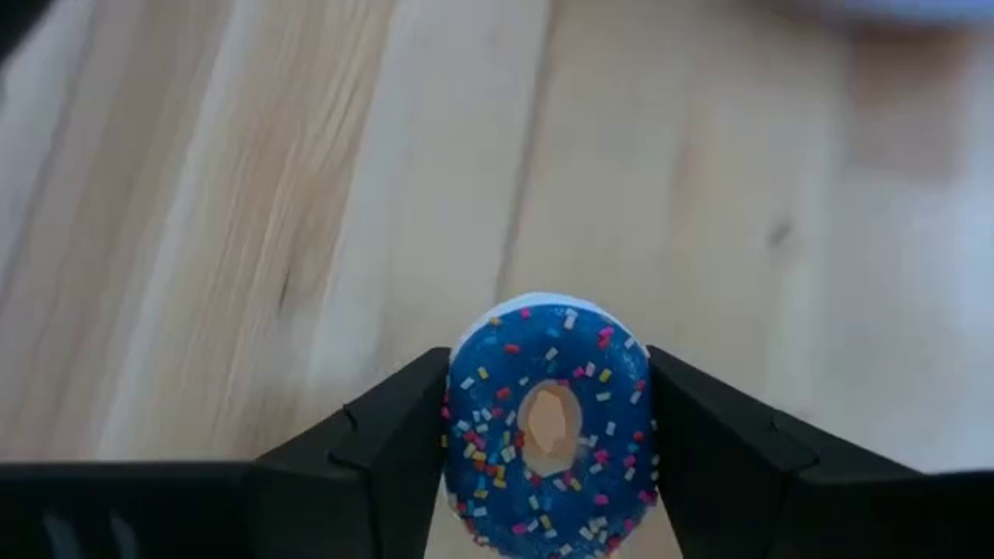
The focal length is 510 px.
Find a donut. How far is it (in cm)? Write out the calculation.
Position in the image: (550, 491)
Edge pixels: (446, 428), (654, 423)
Size in pixels = sqrt((654 - 446)**2 + (428 - 423)**2) = 208 px
Physical size ~ 3.8 cm
Depth = focal length * physical size / size in pixels = 510 * 3.8 / 208 = 9.3 cm
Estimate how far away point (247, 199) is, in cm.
13.1
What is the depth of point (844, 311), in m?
0.140
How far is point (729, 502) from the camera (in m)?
0.069
